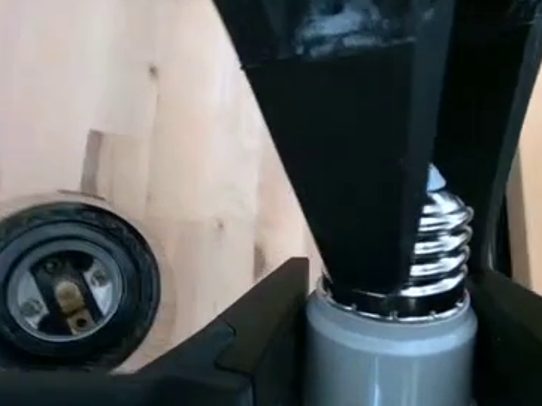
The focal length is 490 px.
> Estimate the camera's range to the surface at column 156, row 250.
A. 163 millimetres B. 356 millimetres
B. 356 millimetres
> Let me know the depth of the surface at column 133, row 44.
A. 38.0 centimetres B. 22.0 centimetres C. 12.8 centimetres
A. 38.0 centimetres
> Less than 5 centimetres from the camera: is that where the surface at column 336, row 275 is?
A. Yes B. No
B. No
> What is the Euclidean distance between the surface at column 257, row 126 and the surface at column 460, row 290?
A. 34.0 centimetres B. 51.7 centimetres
A. 34.0 centimetres
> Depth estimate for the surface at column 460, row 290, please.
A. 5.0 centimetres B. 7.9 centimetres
B. 7.9 centimetres
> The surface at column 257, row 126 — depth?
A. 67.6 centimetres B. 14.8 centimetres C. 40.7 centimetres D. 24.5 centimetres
C. 40.7 centimetres
